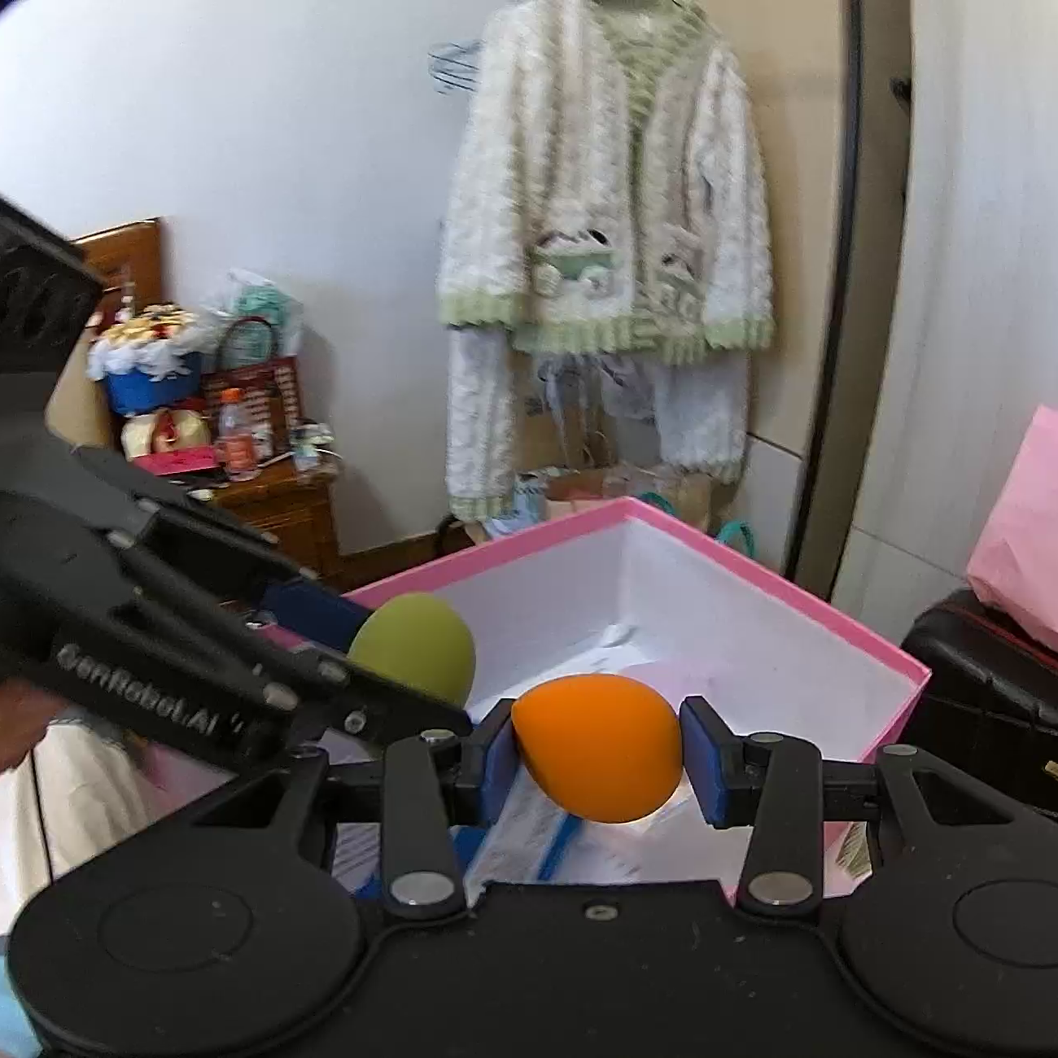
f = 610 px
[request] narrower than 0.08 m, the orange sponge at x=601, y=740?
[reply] Yes
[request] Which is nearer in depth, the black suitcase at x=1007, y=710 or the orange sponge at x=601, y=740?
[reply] The orange sponge
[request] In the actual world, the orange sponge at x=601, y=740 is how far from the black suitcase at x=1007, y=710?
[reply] Approximately 66.6 cm
